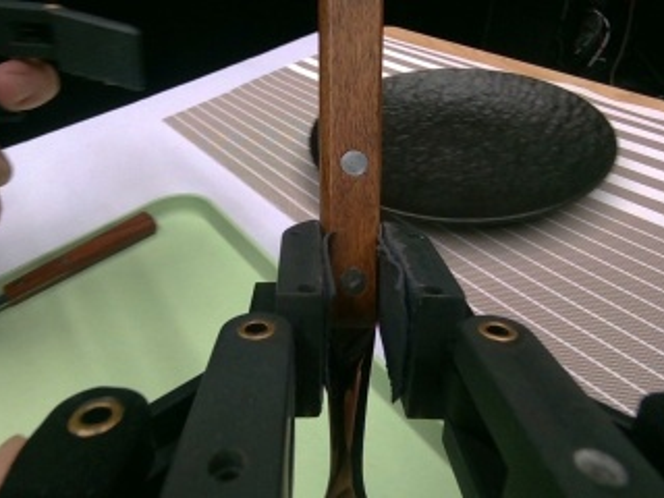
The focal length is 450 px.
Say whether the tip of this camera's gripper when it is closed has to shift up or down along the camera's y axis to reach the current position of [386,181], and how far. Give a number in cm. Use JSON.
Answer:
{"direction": "up", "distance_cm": 5.2}

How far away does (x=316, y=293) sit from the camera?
0.237ft

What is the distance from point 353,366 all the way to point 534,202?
21.1cm

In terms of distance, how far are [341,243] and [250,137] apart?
319 millimetres

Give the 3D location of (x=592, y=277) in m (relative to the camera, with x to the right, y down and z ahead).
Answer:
(0.140, 0.015, 0.247)

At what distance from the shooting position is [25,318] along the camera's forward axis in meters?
0.252

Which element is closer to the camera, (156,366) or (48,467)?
(48,467)

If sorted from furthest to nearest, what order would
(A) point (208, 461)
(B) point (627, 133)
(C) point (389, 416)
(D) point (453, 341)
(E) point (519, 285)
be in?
(B) point (627, 133) > (E) point (519, 285) > (C) point (389, 416) > (D) point (453, 341) > (A) point (208, 461)

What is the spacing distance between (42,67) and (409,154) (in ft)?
0.760

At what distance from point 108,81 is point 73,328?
0.137 meters

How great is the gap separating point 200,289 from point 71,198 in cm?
16.3

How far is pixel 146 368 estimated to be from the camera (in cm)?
22.3

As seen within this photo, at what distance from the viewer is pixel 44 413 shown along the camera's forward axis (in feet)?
0.683

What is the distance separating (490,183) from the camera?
11.67 inches

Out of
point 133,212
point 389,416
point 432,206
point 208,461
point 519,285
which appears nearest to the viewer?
point 208,461

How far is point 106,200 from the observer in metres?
0.335

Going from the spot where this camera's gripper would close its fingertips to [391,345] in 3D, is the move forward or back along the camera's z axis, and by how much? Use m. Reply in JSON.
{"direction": "back", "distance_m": 0.029}

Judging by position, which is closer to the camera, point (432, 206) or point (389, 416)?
point (389, 416)

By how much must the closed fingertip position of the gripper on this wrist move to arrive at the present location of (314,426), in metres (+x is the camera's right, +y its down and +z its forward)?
(-0.012, 0.070, 0.082)

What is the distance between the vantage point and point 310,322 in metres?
0.074

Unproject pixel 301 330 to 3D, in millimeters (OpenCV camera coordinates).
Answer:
(-5, 14, 74)

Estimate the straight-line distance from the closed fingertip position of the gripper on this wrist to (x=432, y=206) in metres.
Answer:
0.174

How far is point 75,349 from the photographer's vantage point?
0.767 feet

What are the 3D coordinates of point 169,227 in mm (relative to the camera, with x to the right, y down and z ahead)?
(-111, -15, 303)

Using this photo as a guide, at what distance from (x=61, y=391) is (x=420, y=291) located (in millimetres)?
215

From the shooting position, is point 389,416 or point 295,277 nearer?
point 295,277

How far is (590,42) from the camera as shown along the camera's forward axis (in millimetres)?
1601
